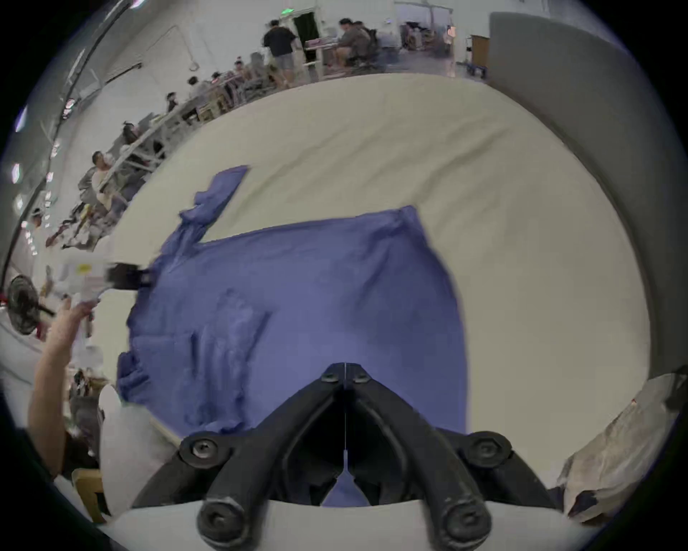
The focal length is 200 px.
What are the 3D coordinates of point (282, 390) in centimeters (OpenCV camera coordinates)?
(-6.3, 11.9, 18.3)

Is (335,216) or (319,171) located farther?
(319,171)

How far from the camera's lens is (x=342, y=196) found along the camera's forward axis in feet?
0.94

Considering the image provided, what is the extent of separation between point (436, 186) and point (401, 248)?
130mm

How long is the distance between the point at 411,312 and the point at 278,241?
193 millimetres

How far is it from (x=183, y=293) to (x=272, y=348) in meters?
0.20

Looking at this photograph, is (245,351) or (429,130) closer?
(245,351)

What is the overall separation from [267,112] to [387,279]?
2.772 feet

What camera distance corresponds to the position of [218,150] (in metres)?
0.53

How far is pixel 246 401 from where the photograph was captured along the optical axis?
0.600 ft

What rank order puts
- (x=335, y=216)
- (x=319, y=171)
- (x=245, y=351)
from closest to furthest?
(x=245, y=351)
(x=335, y=216)
(x=319, y=171)

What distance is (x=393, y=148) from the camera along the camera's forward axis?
32.8cm

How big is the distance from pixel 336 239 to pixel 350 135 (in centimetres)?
28.7

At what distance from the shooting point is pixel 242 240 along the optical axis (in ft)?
0.94

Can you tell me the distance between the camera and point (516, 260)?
19.6 cm

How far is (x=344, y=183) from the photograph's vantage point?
301 millimetres

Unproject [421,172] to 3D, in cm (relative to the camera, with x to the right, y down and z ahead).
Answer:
(12.5, -16.6, 28.5)

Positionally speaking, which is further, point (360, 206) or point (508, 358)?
point (360, 206)

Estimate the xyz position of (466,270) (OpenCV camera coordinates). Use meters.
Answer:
(0.139, -0.006, 0.206)

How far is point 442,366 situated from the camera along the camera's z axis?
6.63 inches

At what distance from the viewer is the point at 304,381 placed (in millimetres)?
185

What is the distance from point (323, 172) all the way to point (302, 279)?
0.20 metres

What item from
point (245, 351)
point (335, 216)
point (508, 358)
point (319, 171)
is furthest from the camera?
point (319, 171)
